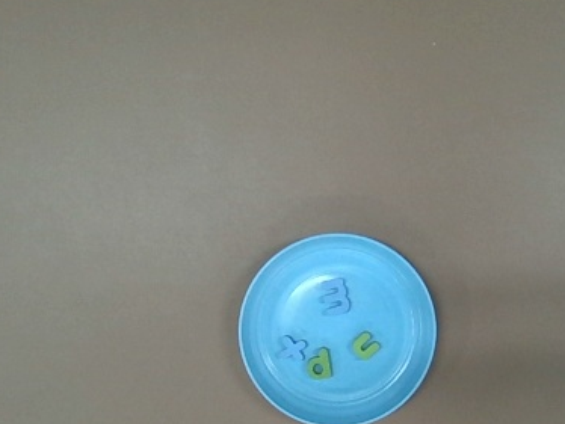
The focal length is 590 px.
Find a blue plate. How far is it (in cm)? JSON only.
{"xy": [337, 320], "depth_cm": 61.3}
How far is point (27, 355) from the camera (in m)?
0.618
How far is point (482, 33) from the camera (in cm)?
59.5
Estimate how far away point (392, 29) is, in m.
0.593
